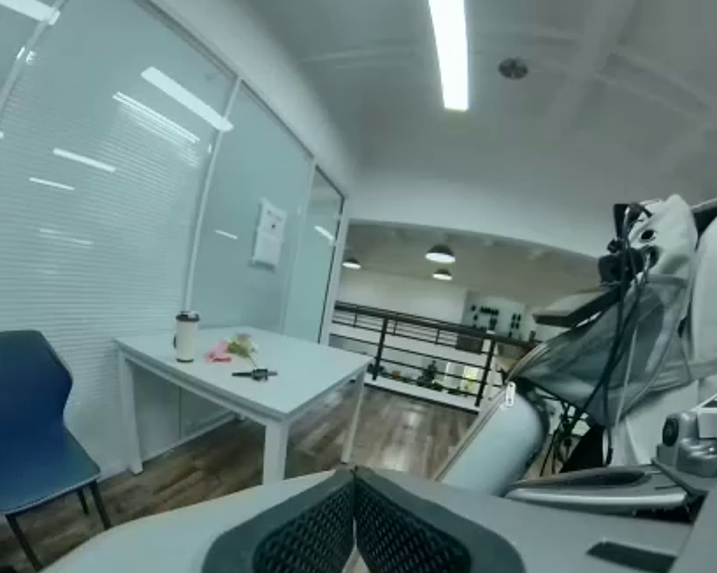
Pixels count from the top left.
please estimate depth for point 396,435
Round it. Depth: 2.0 m.
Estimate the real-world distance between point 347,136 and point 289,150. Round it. That's roughly 1.2 m.
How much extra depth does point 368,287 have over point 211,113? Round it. Around 3.5 m, I think.
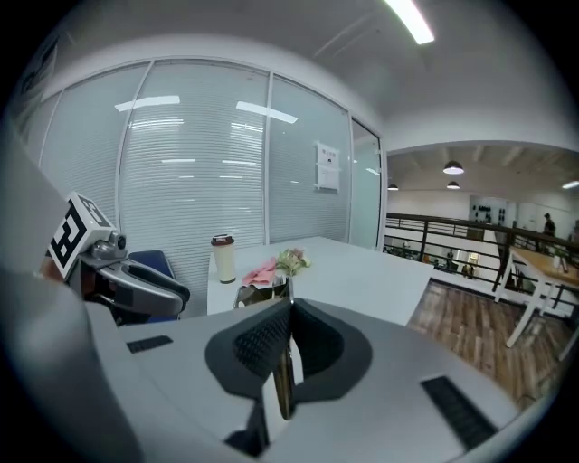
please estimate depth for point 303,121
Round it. Depth: 1.1 m.
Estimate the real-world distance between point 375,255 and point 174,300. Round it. That's roughly 0.9 m.
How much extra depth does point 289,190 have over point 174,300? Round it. Around 1.1 m, I think.
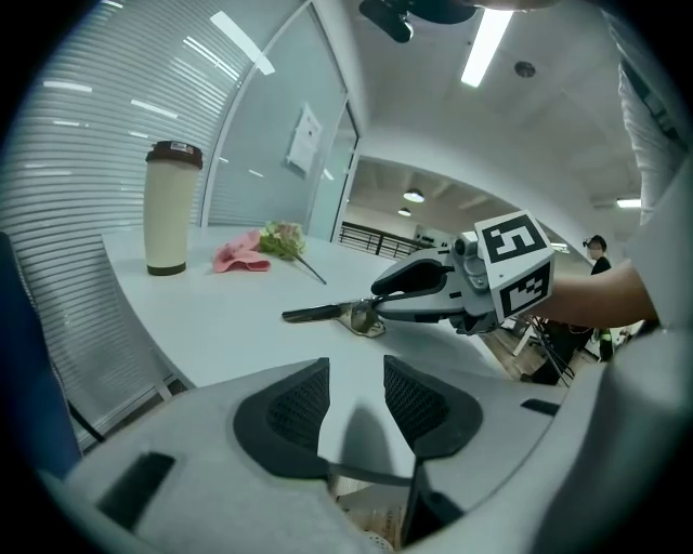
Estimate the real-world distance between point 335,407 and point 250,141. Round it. That's roughly 1.1 m.
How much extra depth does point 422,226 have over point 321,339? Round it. Around 3.4 m, I think.
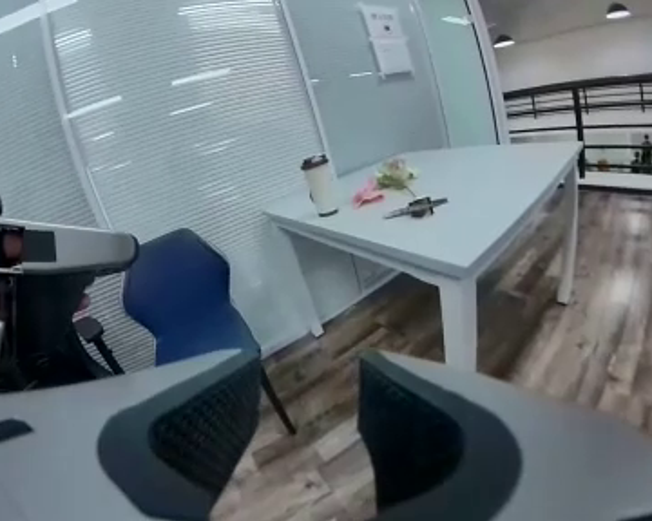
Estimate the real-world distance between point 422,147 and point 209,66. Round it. That's roughly 1.4 m.
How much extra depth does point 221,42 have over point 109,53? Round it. Around 0.2 m, I think.
